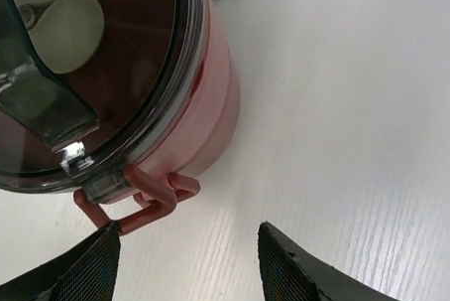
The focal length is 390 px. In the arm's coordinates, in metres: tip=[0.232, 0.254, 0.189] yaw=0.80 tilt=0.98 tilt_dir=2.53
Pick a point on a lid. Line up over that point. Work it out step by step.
Lid: pixel (67, 40)
Spot straight below the gripper: (238, 219)
Error right in the image ≈ -0.055 m
Error up in the image ≈ 0.081 m
Image right, in the arm's axes = (cos(yaw), sin(yaw)) = (cos(0.80), sin(0.80)) = (0.697, 0.717)
Image up, in the arm's axes = (-sin(yaw), cos(yaw)) = (-0.717, 0.697)
Move = error right · image right + error up · image up = -0.055 · (0.697, 0.717) + 0.081 · (-0.717, 0.697) = (-0.096, 0.017) m
Target = tip + move = (0.232, 0.254) + (-0.096, 0.017) = (0.136, 0.271) m
Length of the move = √((-0.096)² + 0.017²) = 0.097 m
Already lined up (within 0.02 m)? 0.097 ≥ 0.02, so no
